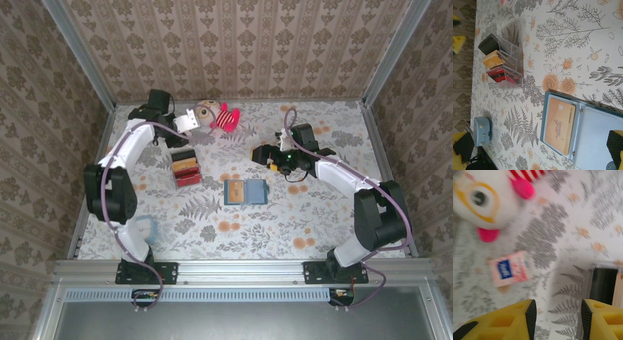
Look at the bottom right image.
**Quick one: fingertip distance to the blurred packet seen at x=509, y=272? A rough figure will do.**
17 cm.

